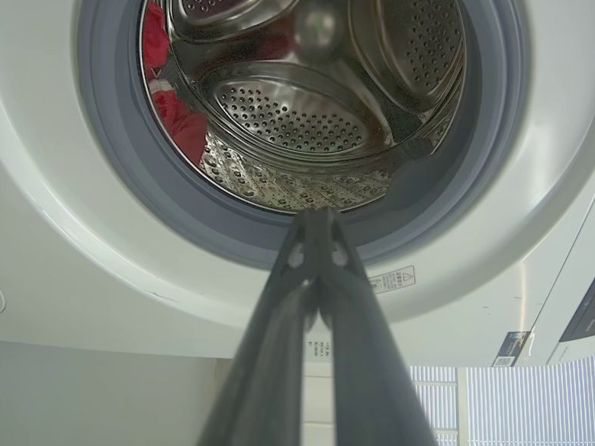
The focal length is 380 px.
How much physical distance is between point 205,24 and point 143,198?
1.358ft

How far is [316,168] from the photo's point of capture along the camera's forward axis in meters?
0.76

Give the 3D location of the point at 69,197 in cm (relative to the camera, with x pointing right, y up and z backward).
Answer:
(-21.9, 2.5, -37.0)

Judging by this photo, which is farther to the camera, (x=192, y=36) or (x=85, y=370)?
(x=85, y=370)

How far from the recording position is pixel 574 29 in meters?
0.23

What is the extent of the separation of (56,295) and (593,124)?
54.5 cm

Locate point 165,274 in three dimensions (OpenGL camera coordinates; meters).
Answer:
(-0.143, -0.055, -0.422)

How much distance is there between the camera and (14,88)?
0.31m

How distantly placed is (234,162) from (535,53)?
0.53 meters

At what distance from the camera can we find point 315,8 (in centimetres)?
58.3

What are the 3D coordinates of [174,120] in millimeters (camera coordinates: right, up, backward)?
(-169, 142, -517)

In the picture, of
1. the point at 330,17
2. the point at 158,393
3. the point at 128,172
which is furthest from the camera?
the point at 158,393

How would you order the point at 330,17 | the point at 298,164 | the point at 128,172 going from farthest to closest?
the point at 298,164, the point at 330,17, the point at 128,172

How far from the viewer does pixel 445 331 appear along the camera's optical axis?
0.41 meters

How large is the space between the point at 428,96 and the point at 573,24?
0.41m

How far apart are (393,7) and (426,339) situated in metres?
0.49

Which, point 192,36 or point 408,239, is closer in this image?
point 408,239

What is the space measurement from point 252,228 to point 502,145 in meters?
0.26

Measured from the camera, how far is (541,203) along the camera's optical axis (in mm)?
312

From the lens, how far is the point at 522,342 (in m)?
0.41

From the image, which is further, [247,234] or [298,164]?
[298,164]

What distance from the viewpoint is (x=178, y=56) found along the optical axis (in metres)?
0.66

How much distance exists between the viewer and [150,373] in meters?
1.08
